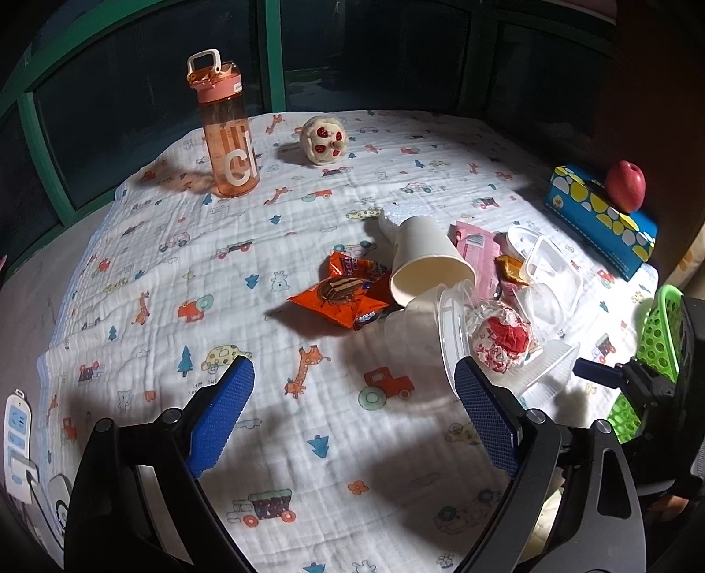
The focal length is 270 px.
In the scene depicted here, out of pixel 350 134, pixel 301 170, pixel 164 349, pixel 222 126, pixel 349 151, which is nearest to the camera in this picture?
pixel 164 349

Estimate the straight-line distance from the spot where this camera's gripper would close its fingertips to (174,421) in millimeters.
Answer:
88

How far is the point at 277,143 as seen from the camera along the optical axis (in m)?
0.519

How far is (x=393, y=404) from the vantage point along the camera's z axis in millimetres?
199

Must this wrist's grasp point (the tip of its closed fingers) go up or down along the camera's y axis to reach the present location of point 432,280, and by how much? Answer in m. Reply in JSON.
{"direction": "up", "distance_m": 0.039}

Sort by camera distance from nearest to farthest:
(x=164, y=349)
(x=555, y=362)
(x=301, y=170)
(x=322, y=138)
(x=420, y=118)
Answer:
1. (x=555, y=362)
2. (x=164, y=349)
3. (x=322, y=138)
4. (x=301, y=170)
5. (x=420, y=118)

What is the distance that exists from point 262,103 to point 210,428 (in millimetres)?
620

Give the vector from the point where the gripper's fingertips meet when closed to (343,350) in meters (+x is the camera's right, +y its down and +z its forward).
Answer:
(-0.009, 0.022, 0.099)

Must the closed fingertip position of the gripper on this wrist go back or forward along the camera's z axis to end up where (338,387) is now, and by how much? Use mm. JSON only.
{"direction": "forward", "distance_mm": 78}

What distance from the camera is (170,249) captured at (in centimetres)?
30.9

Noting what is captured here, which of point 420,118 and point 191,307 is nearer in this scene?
point 191,307

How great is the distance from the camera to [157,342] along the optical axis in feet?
0.733

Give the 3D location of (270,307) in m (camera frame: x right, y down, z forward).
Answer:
(-0.082, 0.022, 0.256)

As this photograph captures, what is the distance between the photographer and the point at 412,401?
0.655 feet

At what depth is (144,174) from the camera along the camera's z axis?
44.3 cm

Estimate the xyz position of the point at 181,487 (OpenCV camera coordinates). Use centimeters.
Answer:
(-4.3, 5.0, 4.2)

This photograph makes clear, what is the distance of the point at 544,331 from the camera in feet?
0.761

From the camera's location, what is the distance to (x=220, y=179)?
359 millimetres

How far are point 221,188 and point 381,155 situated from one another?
0.297m

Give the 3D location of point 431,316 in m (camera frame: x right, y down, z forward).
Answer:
(0.052, 0.022, 0.179)

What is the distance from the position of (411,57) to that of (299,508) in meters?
0.883

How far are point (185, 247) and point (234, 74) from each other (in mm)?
246

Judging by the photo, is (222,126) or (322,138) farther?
(322,138)

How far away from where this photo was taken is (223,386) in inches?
3.46

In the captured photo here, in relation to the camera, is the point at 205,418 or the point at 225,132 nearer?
the point at 205,418

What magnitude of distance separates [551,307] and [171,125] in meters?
0.755

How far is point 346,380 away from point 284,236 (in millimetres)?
191
